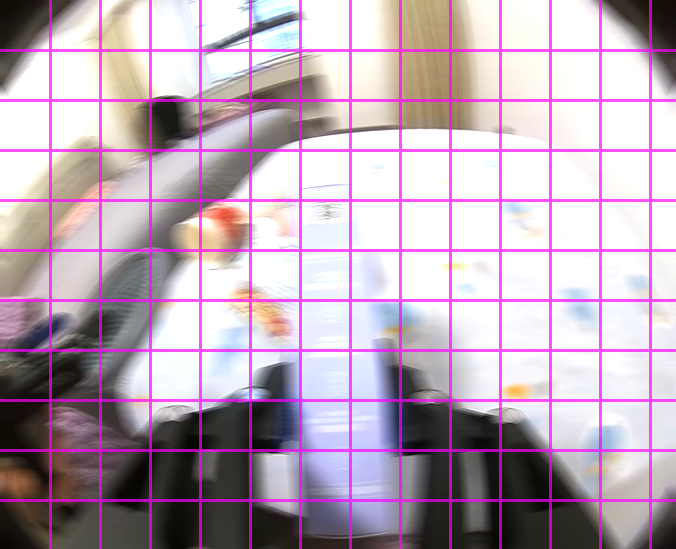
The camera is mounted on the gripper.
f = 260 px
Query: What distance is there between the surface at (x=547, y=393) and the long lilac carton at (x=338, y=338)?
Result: 17.9 cm
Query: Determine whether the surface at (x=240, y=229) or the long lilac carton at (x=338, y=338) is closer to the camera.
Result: the long lilac carton at (x=338, y=338)
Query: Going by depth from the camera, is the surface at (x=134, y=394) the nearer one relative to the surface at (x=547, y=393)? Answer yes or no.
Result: no
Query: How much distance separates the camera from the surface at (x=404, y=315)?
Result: 21.6 cm
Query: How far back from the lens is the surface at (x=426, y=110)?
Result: 140.9 cm
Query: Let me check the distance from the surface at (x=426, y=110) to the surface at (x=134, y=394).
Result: 198.5 cm
